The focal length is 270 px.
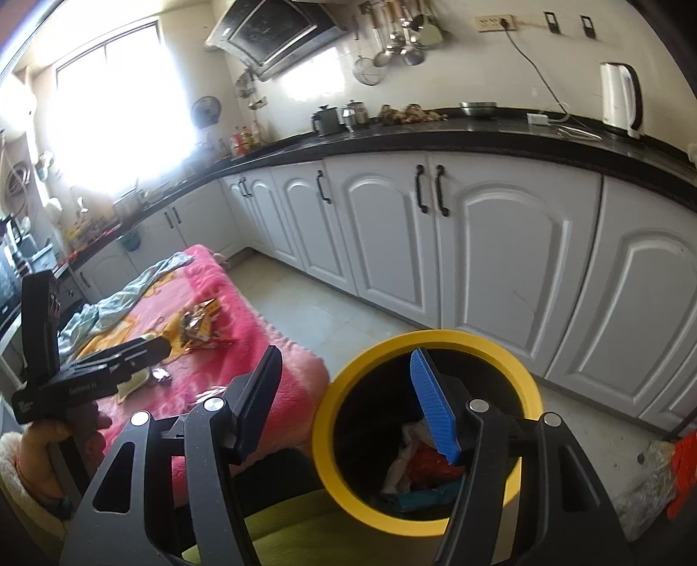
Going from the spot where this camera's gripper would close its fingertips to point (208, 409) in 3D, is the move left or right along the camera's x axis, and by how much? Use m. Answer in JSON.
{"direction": "left", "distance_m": 0.045}

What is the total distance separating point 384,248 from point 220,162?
1.787 m

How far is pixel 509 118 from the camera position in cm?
69.3

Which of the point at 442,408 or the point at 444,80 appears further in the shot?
the point at 444,80

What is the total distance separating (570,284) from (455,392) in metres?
0.569

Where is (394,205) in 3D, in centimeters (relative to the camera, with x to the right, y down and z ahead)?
(13.4, -22.7, 72.0)

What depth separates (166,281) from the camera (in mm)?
646

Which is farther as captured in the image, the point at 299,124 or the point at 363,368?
the point at 299,124

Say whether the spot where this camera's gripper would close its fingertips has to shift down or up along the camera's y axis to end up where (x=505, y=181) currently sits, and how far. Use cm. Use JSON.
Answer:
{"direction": "up", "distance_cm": 24.8}

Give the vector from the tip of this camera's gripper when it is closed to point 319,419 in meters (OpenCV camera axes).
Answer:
(-0.033, 0.125, 0.166)

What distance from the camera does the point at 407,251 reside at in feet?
2.580

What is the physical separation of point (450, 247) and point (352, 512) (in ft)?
2.044

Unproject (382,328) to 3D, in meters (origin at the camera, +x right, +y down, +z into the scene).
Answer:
(0.151, 0.178, 1.106)

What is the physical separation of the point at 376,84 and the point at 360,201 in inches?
30.05

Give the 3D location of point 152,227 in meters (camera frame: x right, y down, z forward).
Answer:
(-1.304, -0.399, 1.420)

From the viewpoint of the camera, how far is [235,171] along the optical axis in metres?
1.356

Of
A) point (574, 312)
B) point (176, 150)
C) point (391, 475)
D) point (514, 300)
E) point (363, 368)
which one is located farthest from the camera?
point (176, 150)

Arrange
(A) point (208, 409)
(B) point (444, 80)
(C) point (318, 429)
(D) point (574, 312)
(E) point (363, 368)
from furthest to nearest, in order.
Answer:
(B) point (444, 80)
(D) point (574, 312)
(E) point (363, 368)
(C) point (318, 429)
(A) point (208, 409)

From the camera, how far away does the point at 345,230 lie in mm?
955

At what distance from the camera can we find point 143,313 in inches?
20.62

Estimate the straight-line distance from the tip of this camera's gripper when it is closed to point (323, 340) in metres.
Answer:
1.033

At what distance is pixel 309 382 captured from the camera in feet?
0.970

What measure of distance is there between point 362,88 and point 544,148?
1130mm

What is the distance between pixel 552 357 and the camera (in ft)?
1.812

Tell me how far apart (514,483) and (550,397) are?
68.2 centimetres

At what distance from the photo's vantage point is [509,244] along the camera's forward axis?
20.25 inches

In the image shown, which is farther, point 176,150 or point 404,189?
point 176,150
